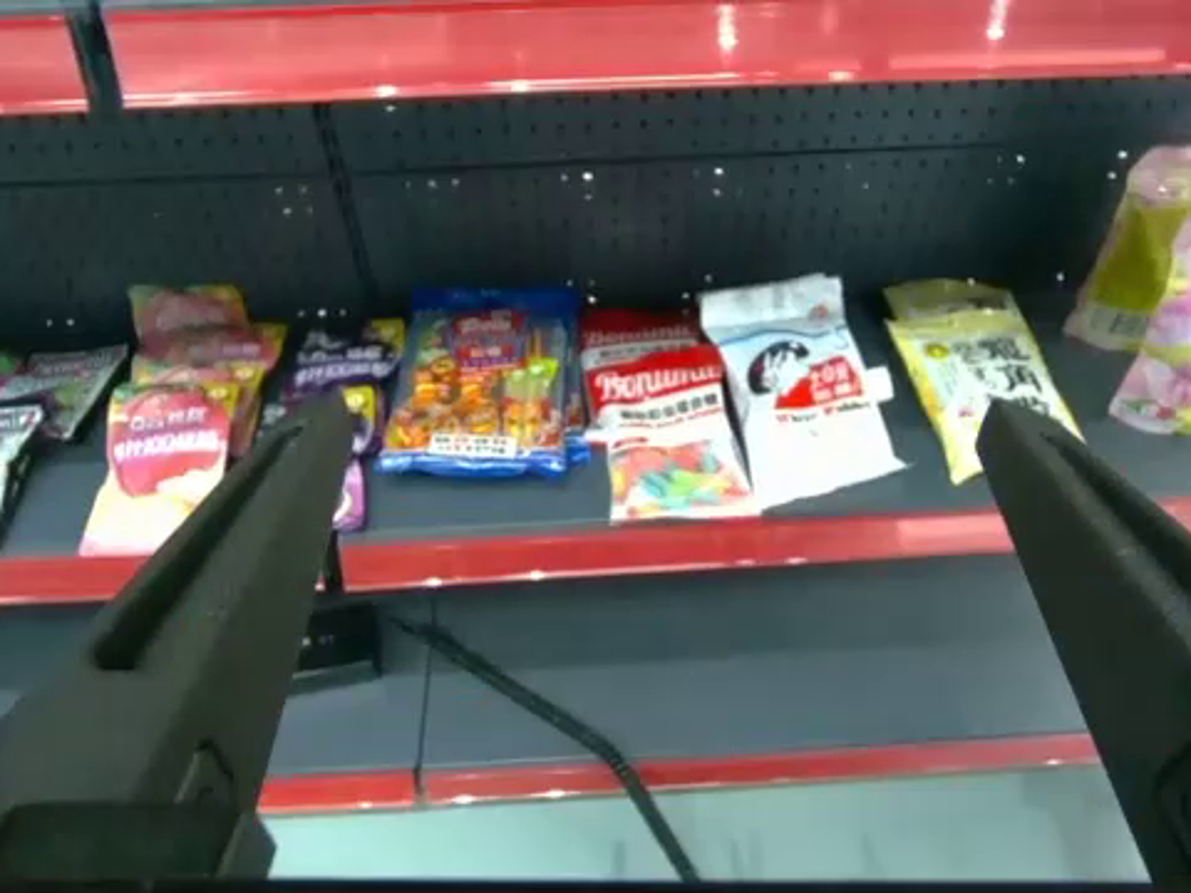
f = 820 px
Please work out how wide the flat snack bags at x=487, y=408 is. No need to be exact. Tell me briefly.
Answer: 164 millimetres wide.
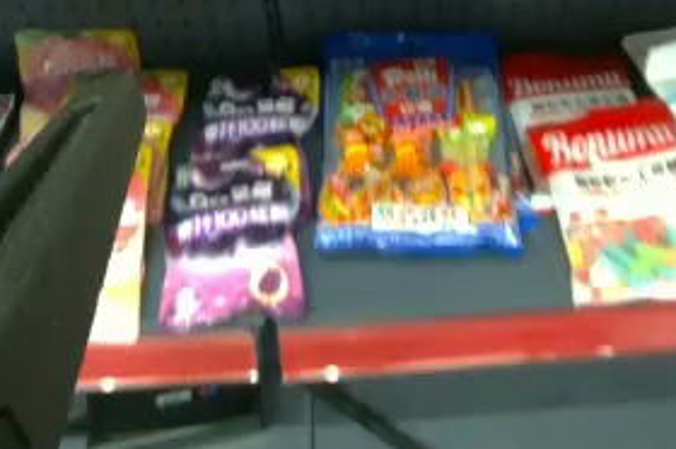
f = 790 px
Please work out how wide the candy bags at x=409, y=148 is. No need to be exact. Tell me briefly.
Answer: 148 millimetres wide.
